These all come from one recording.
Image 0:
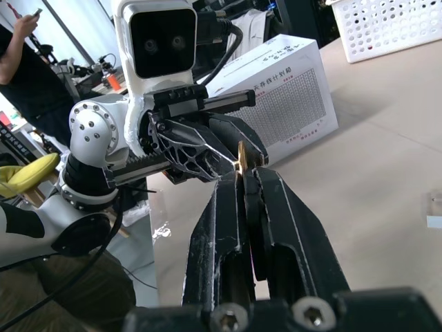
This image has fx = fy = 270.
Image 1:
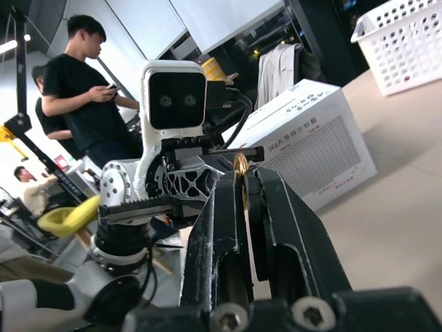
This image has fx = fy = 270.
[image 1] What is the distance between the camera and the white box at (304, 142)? About 37.2 cm from the camera.
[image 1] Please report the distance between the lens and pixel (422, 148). That's 41.4 cm.
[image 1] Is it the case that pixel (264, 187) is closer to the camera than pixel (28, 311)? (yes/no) Yes
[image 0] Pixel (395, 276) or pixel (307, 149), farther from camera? My answer is pixel (307, 149).
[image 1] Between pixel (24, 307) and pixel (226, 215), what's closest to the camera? The nearer one is pixel (226, 215).
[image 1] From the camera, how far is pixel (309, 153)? It's about 37.8 cm away.
